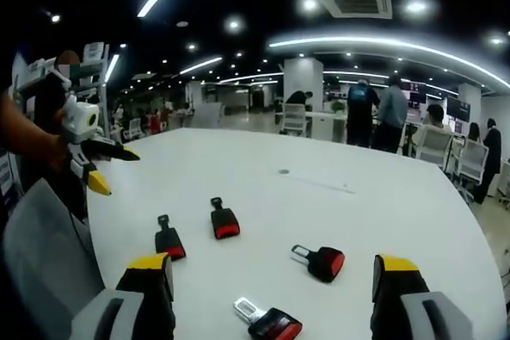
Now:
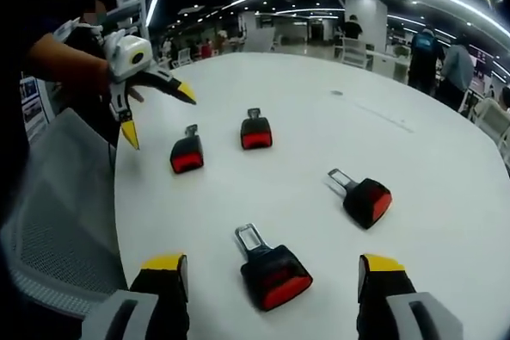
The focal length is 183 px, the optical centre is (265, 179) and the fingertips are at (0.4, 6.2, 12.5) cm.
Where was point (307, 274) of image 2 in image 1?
[297, 321]
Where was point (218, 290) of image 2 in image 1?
out of view
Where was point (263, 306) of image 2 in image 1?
out of view
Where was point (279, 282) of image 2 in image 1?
[279, 331]
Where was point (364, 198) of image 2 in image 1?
[323, 261]
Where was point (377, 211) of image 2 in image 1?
[334, 268]
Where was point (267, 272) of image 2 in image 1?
[268, 327]
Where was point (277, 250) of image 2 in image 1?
[270, 312]
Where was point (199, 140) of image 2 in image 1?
[175, 233]
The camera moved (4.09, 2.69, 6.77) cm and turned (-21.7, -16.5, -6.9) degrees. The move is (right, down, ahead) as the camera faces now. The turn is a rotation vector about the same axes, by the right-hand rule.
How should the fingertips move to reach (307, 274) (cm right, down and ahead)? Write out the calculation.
Match in image 1: (297, 321)
Lens distortion: too large to triangulate
Depth by eye ≈ 14.6 cm
Right of the camera ≈ 3.8 cm
Down from the camera ≈ 8.6 cm
From the fingertips = (right, down, depth) − fingertips = (3.8, 8.6, 14.6) − (0.4, 6.2, 12.5) = (3.4, 2.4, 2.1) cm
Between the fingers? no
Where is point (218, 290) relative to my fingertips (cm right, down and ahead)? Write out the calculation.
Match in image 1: out of view, so can't triangulate
Depth by eye ≈ 15.6 cm
Right of the camera ≈ -4.7 cm
Down from the camera ≈ 11.3 cm
From the fingertips = (right, down, depth) − fingertips = (-4.7, 11.3, 15.6) − (0.4, 6.2, 12.5) = (-5.1, 5.1, 3.1) cm
Between the fingers? no
